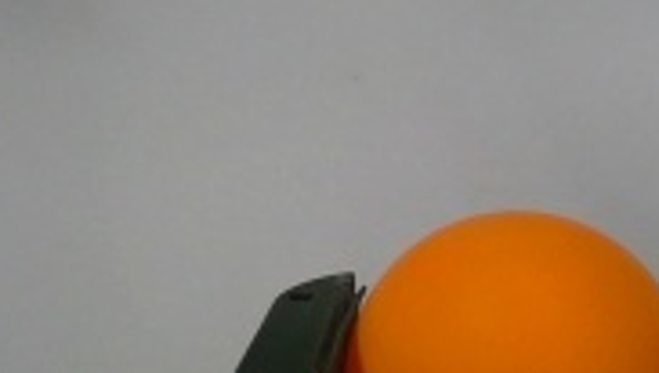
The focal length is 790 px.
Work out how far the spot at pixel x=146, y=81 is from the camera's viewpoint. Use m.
Approx. 0.23 metres.
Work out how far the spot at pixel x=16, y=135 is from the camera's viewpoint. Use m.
Approx. 0.23 metres.
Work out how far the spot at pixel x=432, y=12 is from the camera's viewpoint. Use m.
Approx. 0.24 metres.
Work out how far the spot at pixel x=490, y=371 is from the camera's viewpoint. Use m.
Approx. 0.07 metres.
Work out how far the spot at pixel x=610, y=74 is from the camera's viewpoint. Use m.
Approx. 0.22 metres.
